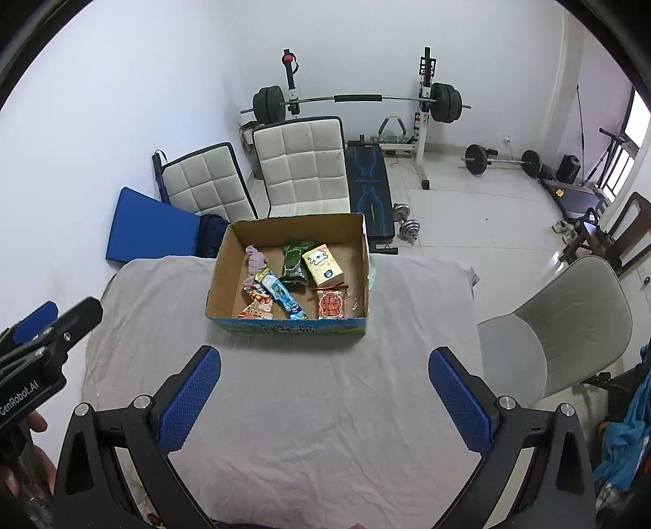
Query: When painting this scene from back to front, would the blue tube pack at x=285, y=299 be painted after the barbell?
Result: yes
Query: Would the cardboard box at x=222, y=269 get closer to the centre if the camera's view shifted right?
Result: no
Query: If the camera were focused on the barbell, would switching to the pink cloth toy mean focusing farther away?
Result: no
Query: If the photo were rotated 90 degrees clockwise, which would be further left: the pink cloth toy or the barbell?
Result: the pink cloth toy
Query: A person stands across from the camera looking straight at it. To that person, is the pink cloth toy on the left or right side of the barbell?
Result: right
